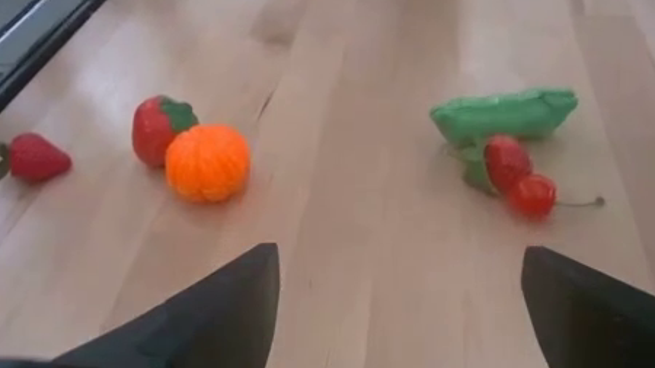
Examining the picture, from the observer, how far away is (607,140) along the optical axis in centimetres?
30.0

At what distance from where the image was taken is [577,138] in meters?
0.305

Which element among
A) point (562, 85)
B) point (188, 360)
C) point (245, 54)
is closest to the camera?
point (188, 360)

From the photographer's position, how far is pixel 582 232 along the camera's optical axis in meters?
0.257

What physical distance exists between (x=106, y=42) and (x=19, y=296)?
290mm

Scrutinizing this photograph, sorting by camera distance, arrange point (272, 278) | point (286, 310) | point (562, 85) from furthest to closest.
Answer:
1. point (562, 85)
2. point (286, 310)
3. point (272, 278)

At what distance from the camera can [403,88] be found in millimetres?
367

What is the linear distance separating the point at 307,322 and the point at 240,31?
12.46 inches

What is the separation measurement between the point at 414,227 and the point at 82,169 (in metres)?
0.243

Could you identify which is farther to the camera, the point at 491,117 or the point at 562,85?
the point at 562,85

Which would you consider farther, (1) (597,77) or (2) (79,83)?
(2) (79,83)

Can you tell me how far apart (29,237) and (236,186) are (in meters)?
0.138

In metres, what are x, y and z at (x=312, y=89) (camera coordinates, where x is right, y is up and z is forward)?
(-0.011, 0.075, 0.382)

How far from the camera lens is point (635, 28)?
0.381 metres

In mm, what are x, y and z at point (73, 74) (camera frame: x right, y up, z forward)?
(-231, 99, 447)

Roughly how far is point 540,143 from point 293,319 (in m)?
0.197

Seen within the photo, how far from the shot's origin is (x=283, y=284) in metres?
0.262

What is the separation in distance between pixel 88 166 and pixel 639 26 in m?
0.451

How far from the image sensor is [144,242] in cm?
29.6

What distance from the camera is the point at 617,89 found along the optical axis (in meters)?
0.333

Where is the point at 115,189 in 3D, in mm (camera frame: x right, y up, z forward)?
(-144, -4, 332)

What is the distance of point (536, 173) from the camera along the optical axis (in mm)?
265

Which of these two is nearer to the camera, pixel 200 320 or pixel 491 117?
pixel 200 320
